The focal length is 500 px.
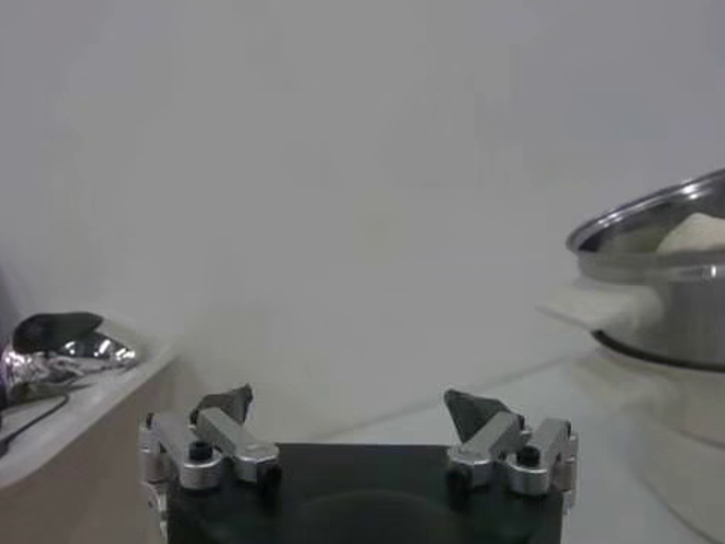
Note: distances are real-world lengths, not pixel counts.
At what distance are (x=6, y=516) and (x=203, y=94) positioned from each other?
78.7 cm

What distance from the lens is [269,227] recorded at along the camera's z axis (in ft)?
2.360

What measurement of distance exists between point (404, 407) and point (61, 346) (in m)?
0.506

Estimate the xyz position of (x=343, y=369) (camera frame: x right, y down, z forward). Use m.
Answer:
(-0.030, 0.145, 0.743)

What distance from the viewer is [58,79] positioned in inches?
27.88

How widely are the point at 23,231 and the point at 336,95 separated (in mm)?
528

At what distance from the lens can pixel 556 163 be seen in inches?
27.15

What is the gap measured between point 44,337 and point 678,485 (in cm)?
75.2

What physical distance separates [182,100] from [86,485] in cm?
64.2

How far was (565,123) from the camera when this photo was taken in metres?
0.682

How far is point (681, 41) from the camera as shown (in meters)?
0.660

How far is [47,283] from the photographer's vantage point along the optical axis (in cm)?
74.9

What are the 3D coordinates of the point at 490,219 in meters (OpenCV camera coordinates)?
(0.176, -0.072, 0.704)

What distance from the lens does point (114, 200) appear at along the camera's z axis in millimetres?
726

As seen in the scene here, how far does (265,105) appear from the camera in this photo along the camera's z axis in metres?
0.697

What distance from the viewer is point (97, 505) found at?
31.41 inches

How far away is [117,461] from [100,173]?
464 mm

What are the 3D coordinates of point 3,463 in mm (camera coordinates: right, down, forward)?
(-319, 170, 417)

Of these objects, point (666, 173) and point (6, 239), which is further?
point (6, 239)
